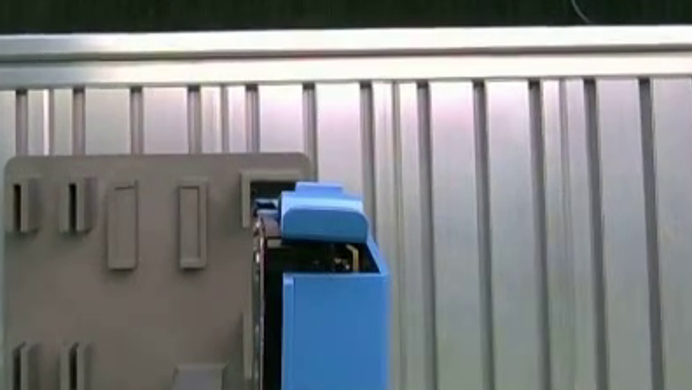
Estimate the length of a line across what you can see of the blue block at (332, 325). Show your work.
Physical size ≈ 1.9 cm
Edge pixels: (283, 325), (390, 325)
Size in pixels = 390 − 283 = 107 px
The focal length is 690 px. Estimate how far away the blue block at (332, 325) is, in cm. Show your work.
Depth = focal length × physical size / size in pixels = 690 × 1.9 / 107 = 12.3 cm
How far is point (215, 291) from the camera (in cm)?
46.2
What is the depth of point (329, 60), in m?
0.48
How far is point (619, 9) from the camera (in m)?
1.32
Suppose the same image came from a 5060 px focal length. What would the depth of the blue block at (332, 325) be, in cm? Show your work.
Depth = focal length × physical size / size in pixels = 5060 × 1.9 / 107 = 89.9 cm
